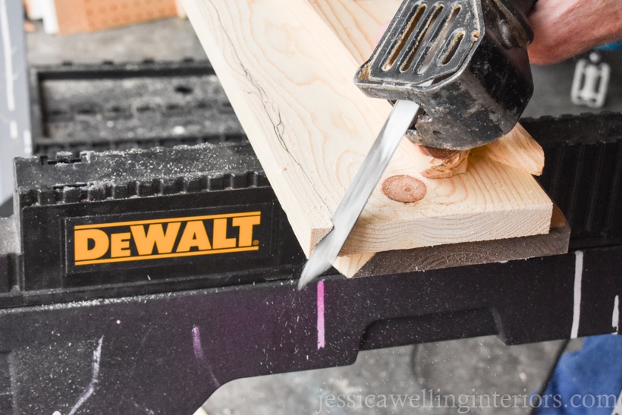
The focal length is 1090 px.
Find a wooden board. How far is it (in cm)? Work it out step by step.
Position in the image: (459, 254)
Edge pixels: (338, 270), (568, 238)
Span in the image = √((568 - 338)² + (270 - 238)²) = 232 px
Real span ≈ 14.1 cm
Distance from the camera = focal length × real span / span in the image = 1090 × 14.1 / 232 = 66.2 cm
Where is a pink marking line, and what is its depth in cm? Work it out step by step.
Position in the image: (321, 315)
Edge pixels: (320, 348), (321, 281)
Span in the image = √((321 - 320)² + (348 - 281)²) = 67 px
Real span ≈ 4.9 cm
Distance from the camera = focal length × real span / span in the image = 1090 × 4.9 / 67 = 79.7 cm
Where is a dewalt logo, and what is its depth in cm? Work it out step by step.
Position in the image: (164, 237)
Edge pixels: (67, 246), (256, 230)
Span in the image = √((256 - 67)² + (246 - 230)²) = 190 px
Real span ≈ 12.6 cm
Distance from the camera = focal length × real span / span in the image = 1090 × 12.6 / 190 = 72.3 cm
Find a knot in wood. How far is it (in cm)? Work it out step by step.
Position in the image: (404, 189)
Edge pixels: (382, 186), (426, 191)
Span in the image = √((426 - 382)² + (191 - 186)²) = 44 px
Real span ≈ 2.6 cm
Distance from the camera = focal length × real span / span in the image = 1090 × 2.6 / 44 = 64.4 cm
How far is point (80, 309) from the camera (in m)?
0.734
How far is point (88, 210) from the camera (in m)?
0.708
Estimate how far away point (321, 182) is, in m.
0.647
